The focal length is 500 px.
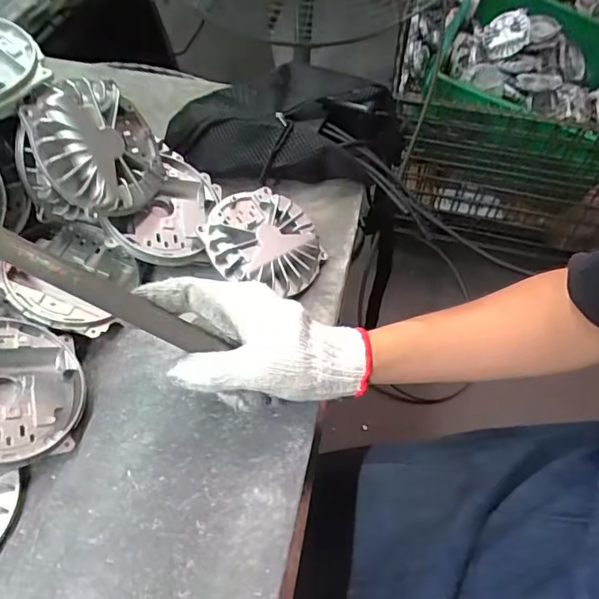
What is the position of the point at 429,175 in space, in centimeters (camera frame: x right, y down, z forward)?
(35.8, -34.3, 138.8)

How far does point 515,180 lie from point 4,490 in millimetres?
1316

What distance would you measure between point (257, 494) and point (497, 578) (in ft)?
0.718

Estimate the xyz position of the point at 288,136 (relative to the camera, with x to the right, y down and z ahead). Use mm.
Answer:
(-12, -170, 525)

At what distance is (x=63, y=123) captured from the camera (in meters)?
0.376

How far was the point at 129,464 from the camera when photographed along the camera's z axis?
0.378m

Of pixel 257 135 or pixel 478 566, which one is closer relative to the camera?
pixel 478 566

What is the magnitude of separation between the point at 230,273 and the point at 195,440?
0.142 meters

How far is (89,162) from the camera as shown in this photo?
0.392 m

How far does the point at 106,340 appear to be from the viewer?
43.1 cm

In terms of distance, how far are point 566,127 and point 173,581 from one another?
1.238m

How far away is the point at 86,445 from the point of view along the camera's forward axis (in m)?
0.385

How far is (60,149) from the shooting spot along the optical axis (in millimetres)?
382

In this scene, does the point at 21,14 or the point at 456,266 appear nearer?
the point at 21,14

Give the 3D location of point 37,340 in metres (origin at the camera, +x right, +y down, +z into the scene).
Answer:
(-0.205, 0.032, 0.393)

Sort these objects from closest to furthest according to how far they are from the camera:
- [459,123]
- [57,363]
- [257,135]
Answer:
[57,363]
[257,135]
[459,123]

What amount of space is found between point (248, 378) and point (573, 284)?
0.819ft

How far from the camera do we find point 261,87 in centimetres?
56.1

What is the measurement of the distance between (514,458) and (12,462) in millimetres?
418

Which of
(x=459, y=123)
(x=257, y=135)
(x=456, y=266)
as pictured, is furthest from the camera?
(x=456, y=266)

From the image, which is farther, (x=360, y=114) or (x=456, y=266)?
(x=456, y=266)

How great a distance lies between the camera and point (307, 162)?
0.531m

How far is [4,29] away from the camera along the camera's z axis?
389 millimetres
